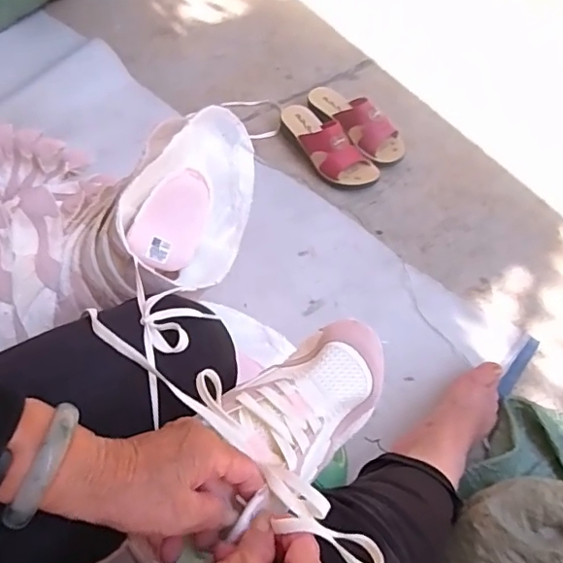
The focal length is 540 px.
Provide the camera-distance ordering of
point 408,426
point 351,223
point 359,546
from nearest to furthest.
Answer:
point 359,546 < point 408,426 < point 351,223

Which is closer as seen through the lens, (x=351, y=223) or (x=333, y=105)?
(x=351, y=223)

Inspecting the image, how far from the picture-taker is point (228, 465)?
0.344m

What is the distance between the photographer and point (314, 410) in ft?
1.309

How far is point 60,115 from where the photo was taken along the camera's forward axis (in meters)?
1.051

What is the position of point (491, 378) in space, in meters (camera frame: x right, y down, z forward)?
(0.285, 0.130, 0.762)

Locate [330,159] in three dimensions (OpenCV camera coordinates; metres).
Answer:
(0.085, -0.213, 0.937)

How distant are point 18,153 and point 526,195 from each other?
0.856m

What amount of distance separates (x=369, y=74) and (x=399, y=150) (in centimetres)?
24.7

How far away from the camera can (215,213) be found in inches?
23.87

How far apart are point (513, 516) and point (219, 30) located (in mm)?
1081

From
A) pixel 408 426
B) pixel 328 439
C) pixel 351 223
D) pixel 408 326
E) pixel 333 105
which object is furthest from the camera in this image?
pixel 333 105

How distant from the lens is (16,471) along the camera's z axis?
0.915 ft

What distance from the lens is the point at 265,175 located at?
0.936m

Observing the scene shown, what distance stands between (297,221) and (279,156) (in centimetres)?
17.0

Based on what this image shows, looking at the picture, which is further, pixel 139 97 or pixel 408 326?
pixel 139 97

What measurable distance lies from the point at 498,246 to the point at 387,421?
0.370m

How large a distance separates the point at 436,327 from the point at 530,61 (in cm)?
107.3

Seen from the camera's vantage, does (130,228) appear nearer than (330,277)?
Yes

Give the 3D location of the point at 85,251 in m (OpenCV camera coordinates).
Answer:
(-0.200, -0.031, 0.544)

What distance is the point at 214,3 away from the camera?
1.242m

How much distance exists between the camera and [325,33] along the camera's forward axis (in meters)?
1.177

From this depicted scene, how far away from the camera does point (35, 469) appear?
27.8cm
